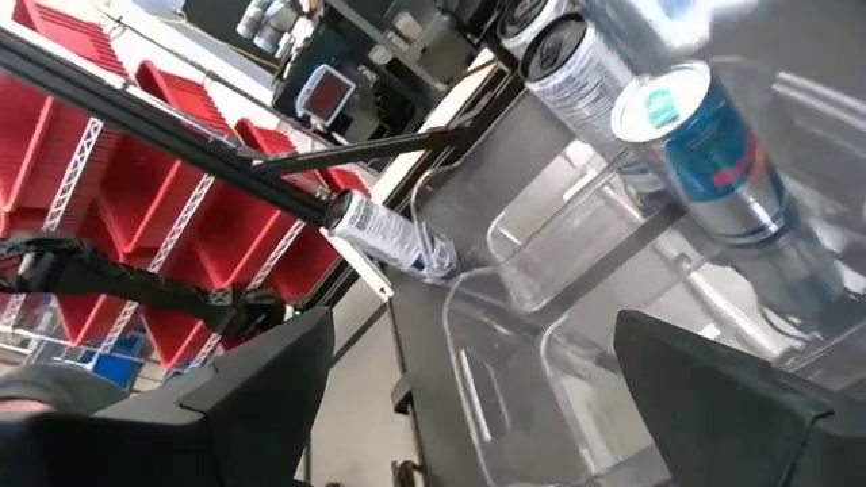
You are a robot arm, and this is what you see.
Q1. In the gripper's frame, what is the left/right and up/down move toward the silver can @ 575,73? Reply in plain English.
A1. To line the gripper up with the silver can @ 575,73 in its own frame, it should move 80 millimeters to the right and 61 millimeters up.

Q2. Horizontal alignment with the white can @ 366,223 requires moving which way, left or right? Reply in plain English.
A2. With respect to the fingers, the white can @ 366,223 is located on the left.

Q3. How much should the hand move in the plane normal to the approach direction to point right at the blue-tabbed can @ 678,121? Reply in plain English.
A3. The sideways and vertical offset from the gripper's axis to the blue-tabbed can @ 678,121 is 112 millimeters to the right and 38 millimeters up.

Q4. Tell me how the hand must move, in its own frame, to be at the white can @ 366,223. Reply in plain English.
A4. Using the gripper's own axes, the move from the fingertips to the white can @ 366,223 is 86 millimeters to the left, 91 millimeters down and 366 millimeters forward.

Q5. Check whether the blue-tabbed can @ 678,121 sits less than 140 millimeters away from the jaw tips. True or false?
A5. false

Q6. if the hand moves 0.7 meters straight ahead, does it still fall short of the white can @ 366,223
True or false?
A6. false

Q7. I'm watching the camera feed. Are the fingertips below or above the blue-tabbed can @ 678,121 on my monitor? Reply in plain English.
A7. The fingertips appear below the blue-tabbed can @ 678,121 in the picture.

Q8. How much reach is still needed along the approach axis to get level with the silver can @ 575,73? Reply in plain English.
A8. Ignoring sideways offset, the silver can @ 575,73 is ahead of the fingertips along the tool axis by 203 millimeters.

